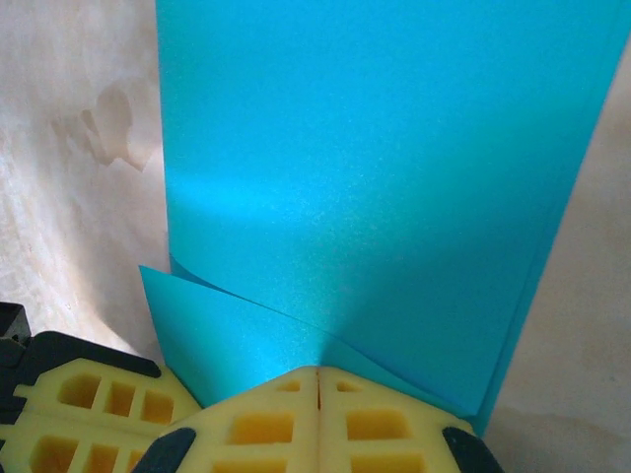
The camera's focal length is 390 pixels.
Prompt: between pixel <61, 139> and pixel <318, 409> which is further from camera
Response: pixel <61, 139>

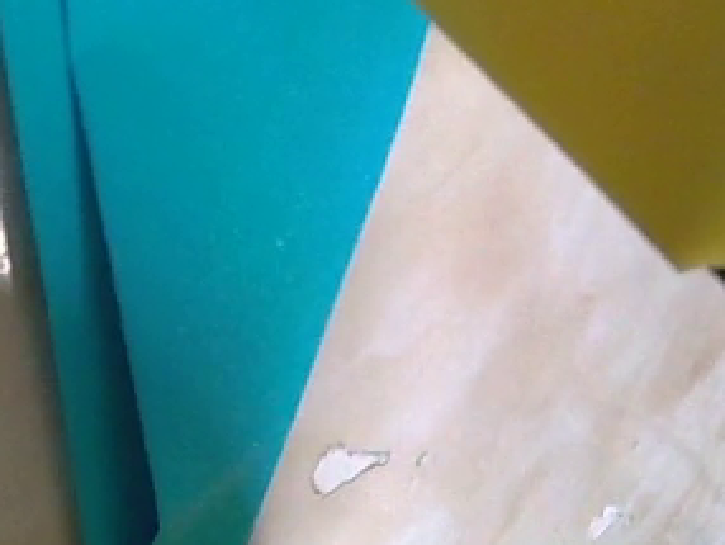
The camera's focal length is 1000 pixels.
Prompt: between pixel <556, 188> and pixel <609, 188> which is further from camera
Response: pixel <556, 188>

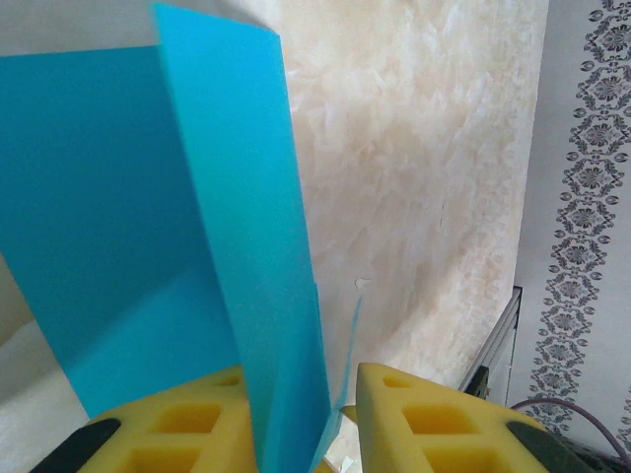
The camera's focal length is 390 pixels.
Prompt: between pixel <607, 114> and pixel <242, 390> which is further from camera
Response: pixel <607, 114>

